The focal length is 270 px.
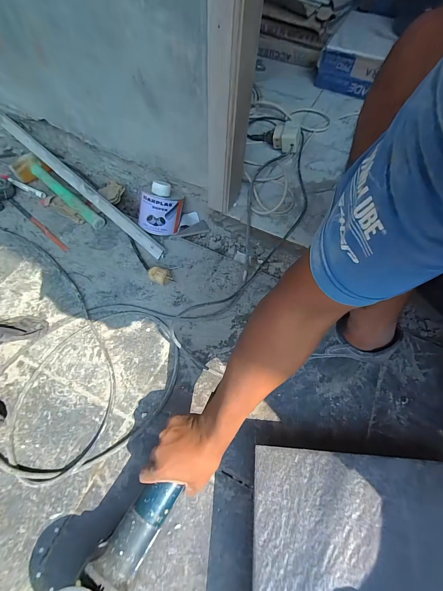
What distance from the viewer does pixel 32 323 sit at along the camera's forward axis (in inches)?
21.65

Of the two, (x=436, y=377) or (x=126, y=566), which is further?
(x=436, y=377)

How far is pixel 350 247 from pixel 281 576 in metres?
0.404

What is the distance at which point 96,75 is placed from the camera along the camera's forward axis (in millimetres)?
516

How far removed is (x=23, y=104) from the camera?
0.688 m

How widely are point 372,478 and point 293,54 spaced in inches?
53.84

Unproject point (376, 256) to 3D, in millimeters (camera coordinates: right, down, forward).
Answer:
(112, -28, 193)

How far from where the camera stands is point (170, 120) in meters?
0.519

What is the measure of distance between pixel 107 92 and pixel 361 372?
745 millimetres

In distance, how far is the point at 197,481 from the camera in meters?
0.362

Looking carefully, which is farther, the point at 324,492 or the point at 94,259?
the point at 94,259

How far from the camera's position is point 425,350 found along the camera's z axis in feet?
1.839

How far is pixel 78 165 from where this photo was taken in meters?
0.806

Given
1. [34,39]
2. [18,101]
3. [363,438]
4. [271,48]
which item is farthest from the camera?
[271,48]

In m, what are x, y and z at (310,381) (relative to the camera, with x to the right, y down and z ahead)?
(0.174, 0.169, 0.518)

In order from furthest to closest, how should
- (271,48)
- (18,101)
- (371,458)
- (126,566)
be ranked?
(271,48) → (18,101) → (371,458) → (126,566)

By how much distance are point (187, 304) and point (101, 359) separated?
0.665ft

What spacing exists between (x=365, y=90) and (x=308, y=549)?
4.090ft

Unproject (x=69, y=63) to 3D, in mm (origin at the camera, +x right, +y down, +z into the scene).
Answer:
(-293, -445, 526)

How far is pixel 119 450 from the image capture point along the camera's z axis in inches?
17.83

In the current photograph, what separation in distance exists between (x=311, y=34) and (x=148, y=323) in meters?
1.182

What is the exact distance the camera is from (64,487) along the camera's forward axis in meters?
0.428

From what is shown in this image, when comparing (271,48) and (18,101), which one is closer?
(18,101)
